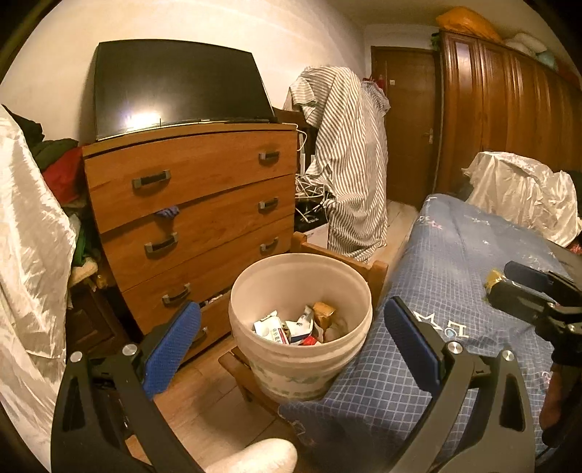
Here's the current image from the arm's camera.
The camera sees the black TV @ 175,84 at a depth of 22.9 inches.
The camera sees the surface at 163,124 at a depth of 22.3 inches.
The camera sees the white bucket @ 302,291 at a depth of 18.9 inches.
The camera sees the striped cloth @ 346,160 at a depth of 49.8 inches.
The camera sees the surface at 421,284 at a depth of 16.0 inches.
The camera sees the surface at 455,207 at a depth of 36.9 inches.
